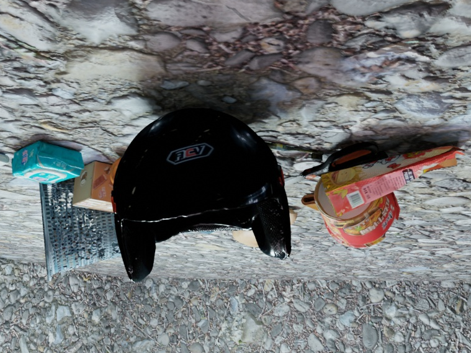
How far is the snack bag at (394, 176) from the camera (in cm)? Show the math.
Endpoints: (330, 205), (459, 148)
Physical size ≈ 21.8 cm
Apparent size = √((459 − 330)² + (205 − 148)²) = 141 px
Focal length ≈ 570 px
Distance from the camera = focal length × physical size / apparent size = 570 × 21.8 / 141 = 88.1 cm
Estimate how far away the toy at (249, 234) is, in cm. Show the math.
Endpoints: (233, 239), (297, 214)
Physical size ≈ 17.5 cm
Apparent size = √((297 − 233)² + (239 − 214)²) = 69 px
Distance from the camera = focal length × physical size / apparent size = 570 × 17.5 / 69 = 144.6 cm
